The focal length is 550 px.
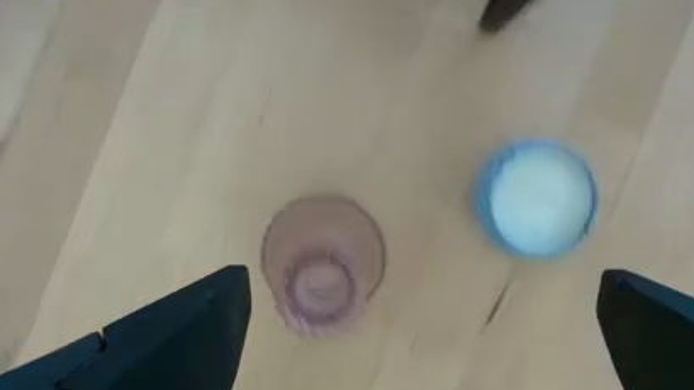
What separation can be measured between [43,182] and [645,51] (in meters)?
0.35

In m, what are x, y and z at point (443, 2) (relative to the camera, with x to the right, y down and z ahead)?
(0.056, -0.110, 0.311)

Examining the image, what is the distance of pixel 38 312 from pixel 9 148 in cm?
9.3

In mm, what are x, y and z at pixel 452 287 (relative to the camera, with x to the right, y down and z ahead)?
(62, 54, 320)

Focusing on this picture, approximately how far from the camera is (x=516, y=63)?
31.4 cm

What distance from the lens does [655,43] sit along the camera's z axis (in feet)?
1.04

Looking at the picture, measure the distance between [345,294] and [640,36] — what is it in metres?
0.24

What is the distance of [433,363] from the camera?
0.32m

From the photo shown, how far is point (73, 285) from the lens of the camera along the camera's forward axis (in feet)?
1.03

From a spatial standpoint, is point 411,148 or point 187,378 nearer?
point 187,378

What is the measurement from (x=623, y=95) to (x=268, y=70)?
20.8 cm

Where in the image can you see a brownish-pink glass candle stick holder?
[321, 261]

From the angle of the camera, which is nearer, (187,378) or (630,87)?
(187,378)

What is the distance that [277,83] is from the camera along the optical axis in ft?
1.02

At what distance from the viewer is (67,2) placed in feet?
1.00

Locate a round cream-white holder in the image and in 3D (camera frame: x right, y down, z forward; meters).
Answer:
(540, 199), at (0.103, 0.002, 0.288)

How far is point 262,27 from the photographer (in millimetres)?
309

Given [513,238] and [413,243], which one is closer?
[513,238]

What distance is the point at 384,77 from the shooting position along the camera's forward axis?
31.3 centimetres
